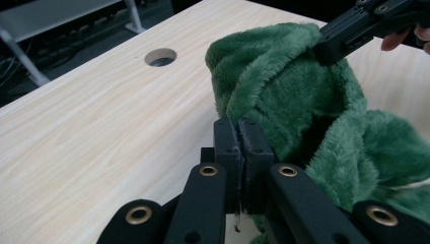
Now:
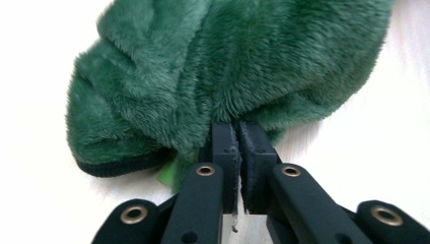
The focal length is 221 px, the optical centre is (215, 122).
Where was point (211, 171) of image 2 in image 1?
on the gripper
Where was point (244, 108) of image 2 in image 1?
moved
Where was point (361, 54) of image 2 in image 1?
moved
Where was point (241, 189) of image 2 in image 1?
on the gripper
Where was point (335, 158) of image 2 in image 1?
out of view
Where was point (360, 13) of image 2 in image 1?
moved
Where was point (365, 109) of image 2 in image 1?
out of view
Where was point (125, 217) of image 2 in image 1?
on the gripper
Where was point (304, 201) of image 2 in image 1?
on the gripper
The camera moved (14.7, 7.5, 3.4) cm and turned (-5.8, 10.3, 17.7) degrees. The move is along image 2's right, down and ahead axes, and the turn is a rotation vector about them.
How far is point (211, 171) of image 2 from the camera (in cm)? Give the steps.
Same point in image 1: it moves with the camera, so can't triangulate
Depth: about 6.8 cm
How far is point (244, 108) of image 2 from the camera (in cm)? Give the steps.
Same point in image 1: it moved, so can't triangulate
Depth: about 9.0 cm
